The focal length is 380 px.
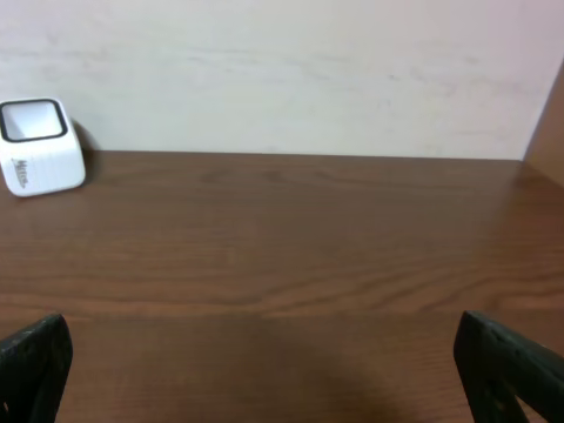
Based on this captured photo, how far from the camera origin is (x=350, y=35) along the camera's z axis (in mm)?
549

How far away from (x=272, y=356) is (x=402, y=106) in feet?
1.550

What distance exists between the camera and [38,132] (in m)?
0.448

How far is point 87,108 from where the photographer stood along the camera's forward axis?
1.776 ft

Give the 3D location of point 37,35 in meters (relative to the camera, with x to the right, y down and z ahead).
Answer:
(-0.327, -0.235, 0.484)

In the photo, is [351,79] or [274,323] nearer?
[274,323]

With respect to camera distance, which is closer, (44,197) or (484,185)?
(44,197)

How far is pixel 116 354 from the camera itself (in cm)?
27.1

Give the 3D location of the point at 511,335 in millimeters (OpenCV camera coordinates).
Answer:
(48, 26, 82)

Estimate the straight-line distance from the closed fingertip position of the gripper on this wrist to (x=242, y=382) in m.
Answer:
0.191

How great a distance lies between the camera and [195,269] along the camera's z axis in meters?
0.361

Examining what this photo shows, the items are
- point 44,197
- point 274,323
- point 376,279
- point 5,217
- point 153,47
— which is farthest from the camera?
point 153,47

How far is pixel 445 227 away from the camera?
18.67 inches

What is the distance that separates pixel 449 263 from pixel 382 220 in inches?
3.70

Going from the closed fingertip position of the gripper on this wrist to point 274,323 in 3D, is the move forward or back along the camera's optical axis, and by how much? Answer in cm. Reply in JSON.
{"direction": "forward", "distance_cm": 21.8}

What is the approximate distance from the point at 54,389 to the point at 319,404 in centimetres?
20.8

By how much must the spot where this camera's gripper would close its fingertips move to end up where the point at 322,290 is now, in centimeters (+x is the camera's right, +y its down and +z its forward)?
(4.3, 3.8, 25.8)

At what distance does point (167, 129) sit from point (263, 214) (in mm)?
233

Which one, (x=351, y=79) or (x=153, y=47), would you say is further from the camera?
(x=351, y=79)

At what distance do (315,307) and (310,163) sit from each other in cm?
31.0

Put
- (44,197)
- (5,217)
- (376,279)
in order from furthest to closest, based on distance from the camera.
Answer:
(44,197), (5,217), (376,279)

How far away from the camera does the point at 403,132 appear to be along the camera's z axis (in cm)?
63.7

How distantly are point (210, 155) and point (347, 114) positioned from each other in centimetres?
22.4

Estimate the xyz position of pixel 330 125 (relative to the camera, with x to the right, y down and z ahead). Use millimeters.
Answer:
(77, -137, 612)

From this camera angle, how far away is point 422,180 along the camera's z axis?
585 millimetres

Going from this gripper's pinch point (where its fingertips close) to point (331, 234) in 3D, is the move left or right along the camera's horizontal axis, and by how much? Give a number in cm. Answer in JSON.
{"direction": "right", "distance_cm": 6.2}

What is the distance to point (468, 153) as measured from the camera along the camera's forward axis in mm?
678
